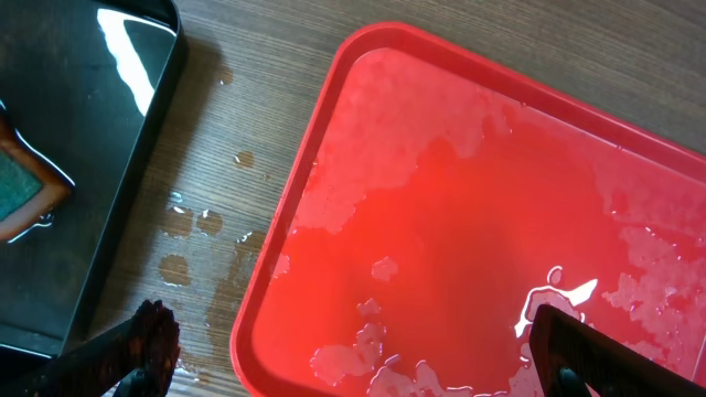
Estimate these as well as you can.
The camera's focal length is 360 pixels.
Query: Give the lateral move that would center the gripper on the large red plastic tray at (483, 202).
Result: 106 millimeters to the right
Query: How far apart are the jaw tips and the black tray at (94, 53)?
Result: 281 millimeters
Query: Would the large red plastic tray at (483, 202) remain out ahead of the end effector after it moves 90 millimeters forward? True or false?
Result: true
